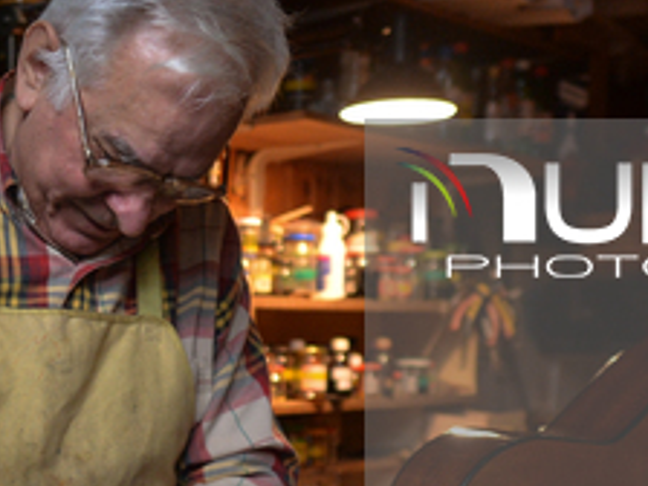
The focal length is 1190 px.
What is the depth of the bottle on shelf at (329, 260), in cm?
306.4
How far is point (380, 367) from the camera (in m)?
3.204
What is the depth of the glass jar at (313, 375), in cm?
300.6
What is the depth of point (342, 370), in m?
3.063
